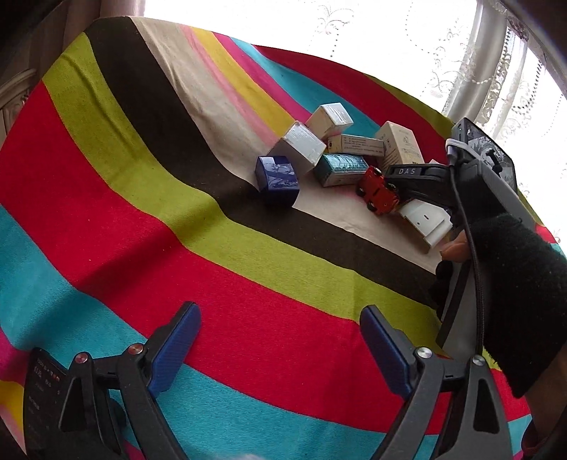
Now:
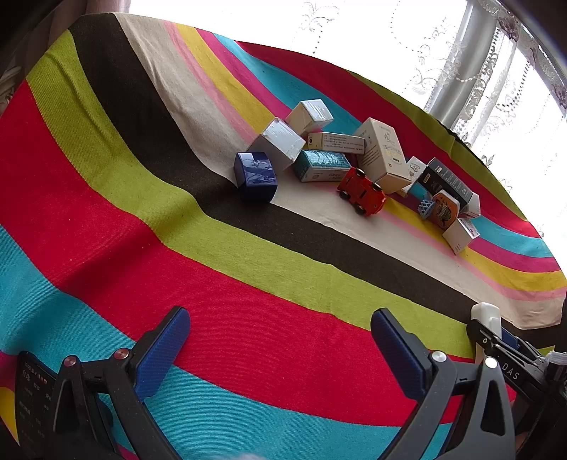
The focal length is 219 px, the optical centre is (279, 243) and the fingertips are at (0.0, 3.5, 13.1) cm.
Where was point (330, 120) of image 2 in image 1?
[350, 123]
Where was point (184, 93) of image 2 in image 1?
[204, 97]
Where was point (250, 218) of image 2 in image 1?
[273, 222]
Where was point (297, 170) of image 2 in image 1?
[319, 174]
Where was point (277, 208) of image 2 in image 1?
[299, 213]
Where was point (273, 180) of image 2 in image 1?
[295, 184]
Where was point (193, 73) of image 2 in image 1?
[212, 77]
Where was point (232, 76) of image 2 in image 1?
[251, 80]
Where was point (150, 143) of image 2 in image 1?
[171, 146]
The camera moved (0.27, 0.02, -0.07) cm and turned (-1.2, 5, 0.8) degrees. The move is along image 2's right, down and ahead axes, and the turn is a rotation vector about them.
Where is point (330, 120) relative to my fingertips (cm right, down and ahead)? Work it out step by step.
Same point in image 1: (350, 123)
Lens distortion: too large to triangulate
Depth by eye ~ 24.1 cm
Right of the camera ~ 6.5 cm
Down from the camera ~ -15.8 cm
Offset = (right, down, depth) - fingertips = (6.5, -15.8, 24.1) - (0.0, 3.5, 13.1) = (6.5, -19.3, 11.0) cm
If I closed now, would that point be between the fingertips? no
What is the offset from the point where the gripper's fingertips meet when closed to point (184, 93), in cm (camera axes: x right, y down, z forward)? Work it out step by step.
Same point in image 1: (204, 97)
Lens distortion: too large to triangulate
Depth by eye ~ 14.7 cm
Right of the camera ~ -8.5 cm
Down from the camera ~ -13.4 cm
Offset = (right, down, depth) - fingertips = (-8.5, -13.4, 14.7) - (0.0, 3.5, 13.1) = (-8.5, -16.9, 1.6) cm
If I closed now, would that point be between the fingertips? no
